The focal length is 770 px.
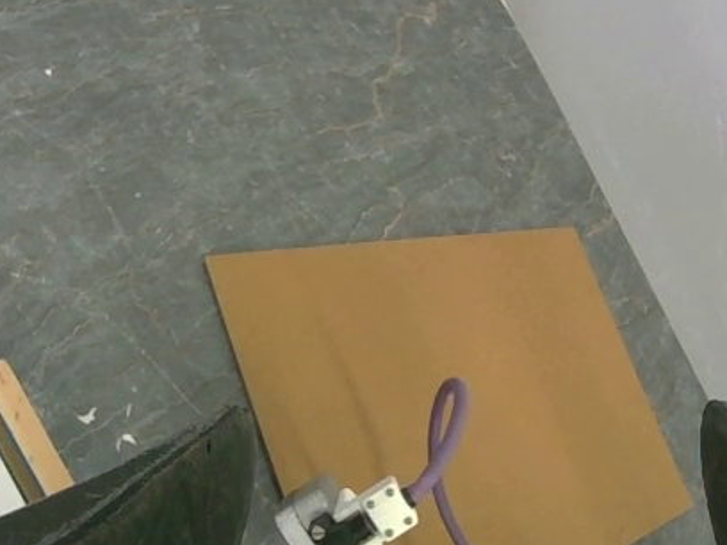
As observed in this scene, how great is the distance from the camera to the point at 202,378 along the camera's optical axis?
502 millimetres

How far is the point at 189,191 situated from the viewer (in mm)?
559

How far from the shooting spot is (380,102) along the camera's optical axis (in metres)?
0.709

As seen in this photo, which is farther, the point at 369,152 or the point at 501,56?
the point at 501,56

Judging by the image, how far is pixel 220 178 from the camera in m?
0.579

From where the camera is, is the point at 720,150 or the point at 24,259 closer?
the point at 24,259

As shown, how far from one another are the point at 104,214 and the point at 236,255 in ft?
0.282

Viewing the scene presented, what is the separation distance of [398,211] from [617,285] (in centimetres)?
27.7

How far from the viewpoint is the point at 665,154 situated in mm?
827

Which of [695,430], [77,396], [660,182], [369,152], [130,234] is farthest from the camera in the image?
[660,182]

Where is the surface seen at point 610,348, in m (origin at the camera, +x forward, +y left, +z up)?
(0.733, -0.244, -0.074)

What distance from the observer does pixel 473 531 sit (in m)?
0.554

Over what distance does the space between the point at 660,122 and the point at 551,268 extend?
0.236m

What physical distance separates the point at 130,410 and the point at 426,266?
0.272 meters

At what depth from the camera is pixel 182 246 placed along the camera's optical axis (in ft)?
1.763

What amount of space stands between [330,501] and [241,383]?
209 millimetres

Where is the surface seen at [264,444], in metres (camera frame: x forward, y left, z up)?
(0.503, 0.061, -0.110)

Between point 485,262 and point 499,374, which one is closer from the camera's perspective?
point 499,374

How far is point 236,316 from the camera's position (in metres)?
0.531

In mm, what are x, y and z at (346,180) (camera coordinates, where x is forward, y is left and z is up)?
(644, 11, 74)

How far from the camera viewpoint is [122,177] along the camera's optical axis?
538 millimetres

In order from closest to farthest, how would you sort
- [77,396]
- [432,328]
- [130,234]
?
[77,396]
[130,234]
[432,328]

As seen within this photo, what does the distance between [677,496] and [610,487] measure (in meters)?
0.096
